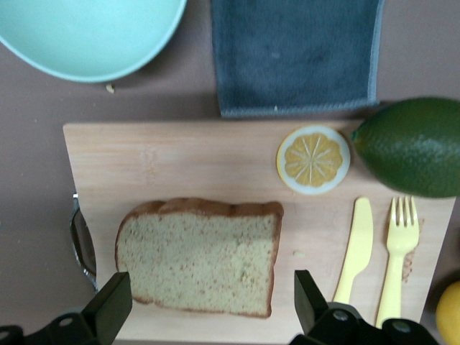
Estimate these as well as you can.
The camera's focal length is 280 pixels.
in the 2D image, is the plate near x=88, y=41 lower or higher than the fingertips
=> Higher
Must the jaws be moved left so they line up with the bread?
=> Yes
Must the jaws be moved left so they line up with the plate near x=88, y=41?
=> Yes
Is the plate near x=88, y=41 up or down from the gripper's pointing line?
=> Up
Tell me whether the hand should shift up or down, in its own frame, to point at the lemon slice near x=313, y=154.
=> Up
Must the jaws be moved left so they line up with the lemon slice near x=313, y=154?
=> No
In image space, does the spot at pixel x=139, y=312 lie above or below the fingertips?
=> Below
